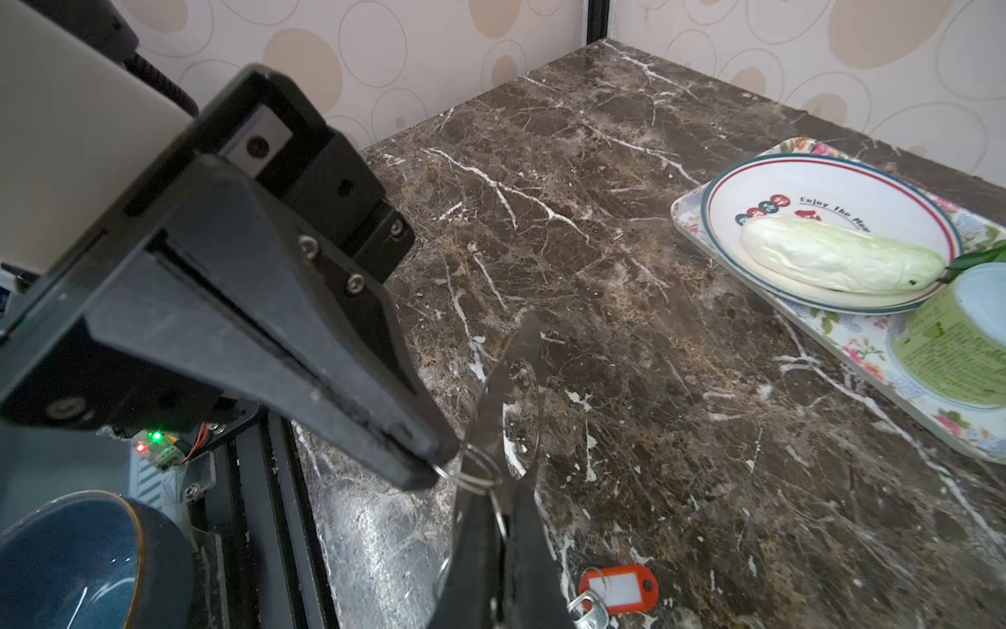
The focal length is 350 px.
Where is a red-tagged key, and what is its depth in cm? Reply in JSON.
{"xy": [626, 588], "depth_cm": 22.1}
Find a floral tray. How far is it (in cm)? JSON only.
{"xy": [854, 337], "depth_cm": 28.9}
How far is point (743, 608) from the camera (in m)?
0.210
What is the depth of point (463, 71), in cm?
63.6
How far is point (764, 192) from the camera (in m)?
0.379
